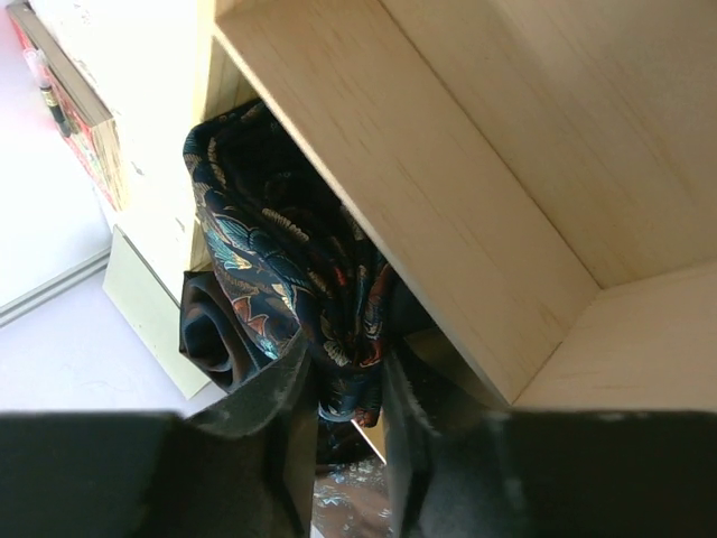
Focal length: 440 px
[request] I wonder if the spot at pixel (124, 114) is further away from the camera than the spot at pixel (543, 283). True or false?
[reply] True.
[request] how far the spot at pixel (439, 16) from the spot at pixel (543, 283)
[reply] Approximately 7 centimeters.
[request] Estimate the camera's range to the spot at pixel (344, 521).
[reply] Approximately 24 centimeters.
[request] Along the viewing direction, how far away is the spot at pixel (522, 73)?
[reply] Approximately 10 centimeters.
